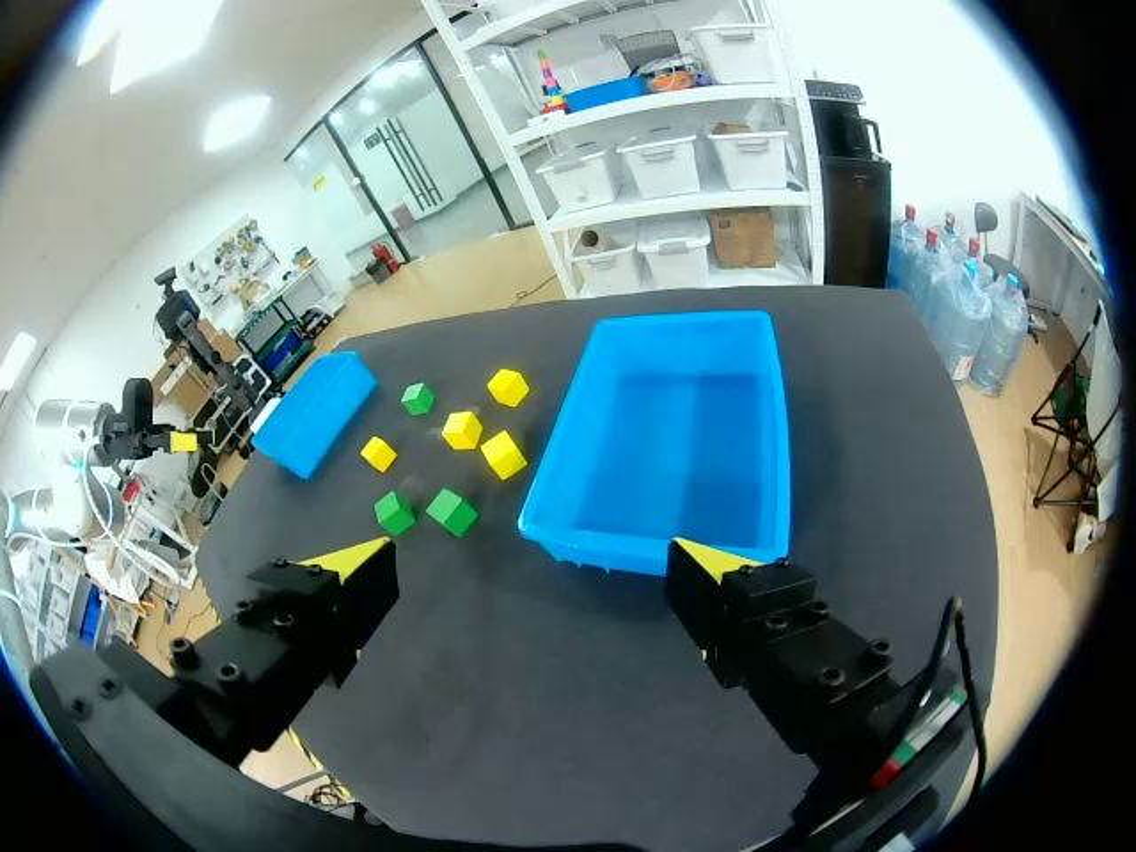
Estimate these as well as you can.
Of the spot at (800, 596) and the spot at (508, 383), the spot at (508, 383) is lower.
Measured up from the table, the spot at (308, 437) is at 0.05 meters.
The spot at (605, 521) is 0.00 meters above the table.
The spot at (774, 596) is 0.19 meters above the table.
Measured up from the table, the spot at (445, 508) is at 0.03 meters.
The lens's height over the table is 0.28 meters.
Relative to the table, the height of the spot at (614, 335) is 0.06 meters.
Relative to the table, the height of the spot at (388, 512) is 0.03 meters.
